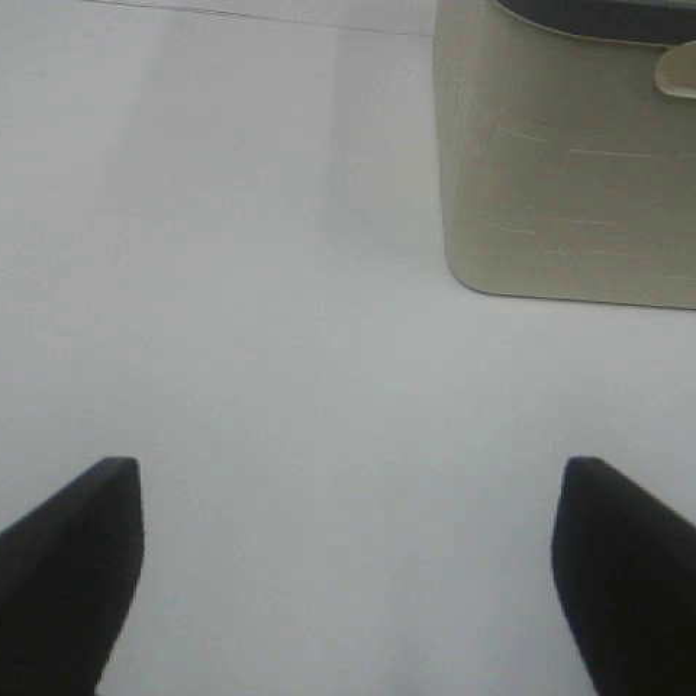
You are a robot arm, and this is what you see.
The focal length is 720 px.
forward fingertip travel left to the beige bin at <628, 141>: 224 mm
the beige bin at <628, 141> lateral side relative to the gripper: Right
